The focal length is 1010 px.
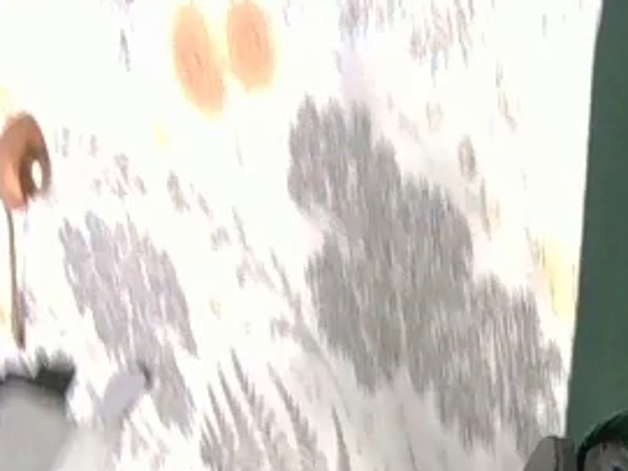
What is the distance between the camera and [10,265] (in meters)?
0.628

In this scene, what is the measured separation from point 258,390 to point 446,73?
0.609 feet

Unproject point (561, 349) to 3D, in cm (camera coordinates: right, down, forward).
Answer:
(5.8, 2.7, 23.3)

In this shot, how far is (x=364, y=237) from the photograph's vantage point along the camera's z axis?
30.0cm

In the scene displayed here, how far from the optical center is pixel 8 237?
646 mm

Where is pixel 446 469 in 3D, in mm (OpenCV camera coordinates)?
(38, 69, 293)

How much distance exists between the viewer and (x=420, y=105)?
0.261 m

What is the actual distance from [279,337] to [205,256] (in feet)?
0.176

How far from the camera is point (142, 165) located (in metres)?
0.435

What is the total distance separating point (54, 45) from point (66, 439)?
1.017 feet

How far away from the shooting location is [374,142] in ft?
0.932

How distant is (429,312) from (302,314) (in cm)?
7.7

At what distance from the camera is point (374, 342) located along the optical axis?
310 mm

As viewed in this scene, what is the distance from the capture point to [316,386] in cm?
35.3

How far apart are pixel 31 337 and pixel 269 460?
301 mm

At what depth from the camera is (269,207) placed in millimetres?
348

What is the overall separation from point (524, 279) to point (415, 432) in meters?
0.083

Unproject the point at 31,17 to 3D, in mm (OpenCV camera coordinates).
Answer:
(-119, -95, 502)
